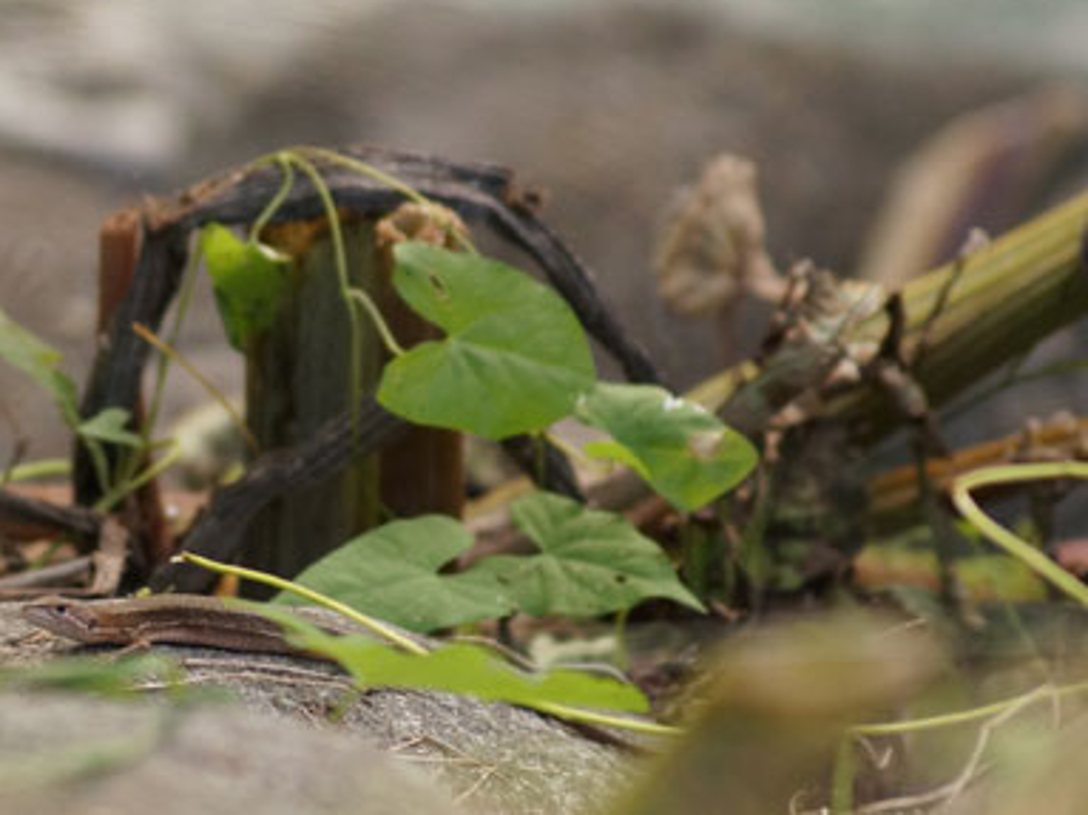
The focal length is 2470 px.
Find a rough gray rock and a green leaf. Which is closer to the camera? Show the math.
Rough gray rock: at (404, 725), depth: about 54.7 cm
Green leaf: at (464, 671), depth: about 46.7 cm
Comparison: 46.7 < 54.7
Answer: green leaf
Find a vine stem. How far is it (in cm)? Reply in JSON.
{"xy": [308, 597], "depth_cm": 58.5}
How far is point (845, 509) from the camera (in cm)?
71.8
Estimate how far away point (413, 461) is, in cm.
68.3
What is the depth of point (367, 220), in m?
0.668
